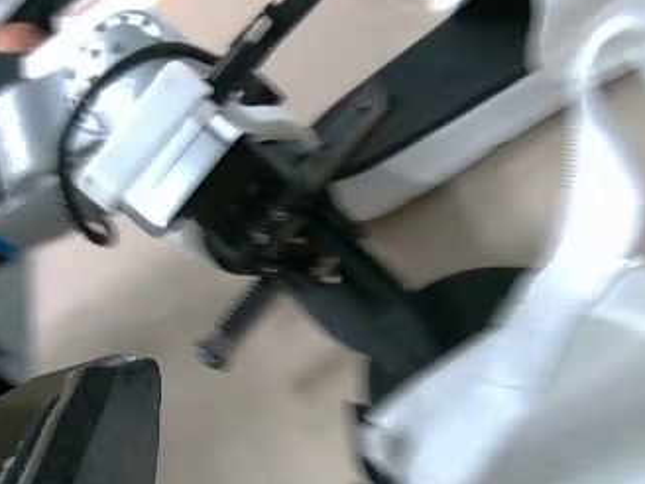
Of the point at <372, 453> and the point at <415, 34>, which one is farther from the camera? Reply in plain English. the point at <415, 34>
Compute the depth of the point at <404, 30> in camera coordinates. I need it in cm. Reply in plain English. Roughly 43.0cm from the viewpoint.
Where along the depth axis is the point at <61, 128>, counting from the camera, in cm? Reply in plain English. Maybe 31.9cm.
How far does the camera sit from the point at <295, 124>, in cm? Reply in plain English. Looks like 28.2cm.
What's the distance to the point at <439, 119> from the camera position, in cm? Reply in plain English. That's 32.2cm.
